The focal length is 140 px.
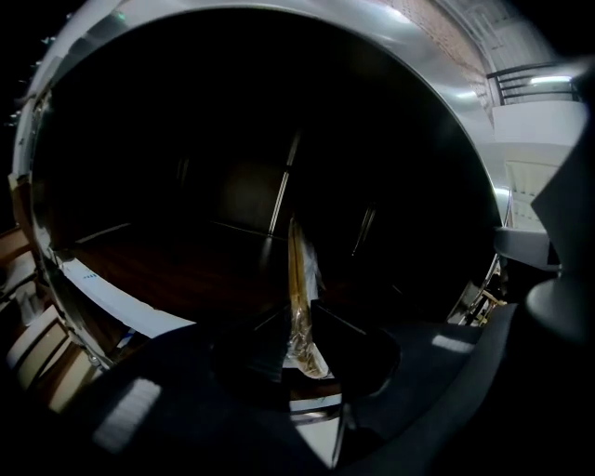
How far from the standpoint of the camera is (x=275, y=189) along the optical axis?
45.0 centimetres

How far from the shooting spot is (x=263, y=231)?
48.1cm

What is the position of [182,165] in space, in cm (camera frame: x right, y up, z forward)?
(-40.3, 25.1, 37.8)

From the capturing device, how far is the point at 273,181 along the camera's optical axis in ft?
1.45

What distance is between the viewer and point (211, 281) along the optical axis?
197 millimetres

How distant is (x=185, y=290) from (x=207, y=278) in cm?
4.5

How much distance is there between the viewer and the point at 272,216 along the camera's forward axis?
472mm

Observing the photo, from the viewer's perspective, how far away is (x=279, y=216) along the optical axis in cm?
47.4

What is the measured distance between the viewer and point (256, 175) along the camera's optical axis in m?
0.43

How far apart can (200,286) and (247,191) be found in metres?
0.35

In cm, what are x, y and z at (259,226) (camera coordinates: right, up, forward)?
(-13.2, 3.5, 47.4)

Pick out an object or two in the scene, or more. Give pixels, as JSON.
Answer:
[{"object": "slipper", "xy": [300, 288]}]

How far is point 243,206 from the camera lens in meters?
0.45
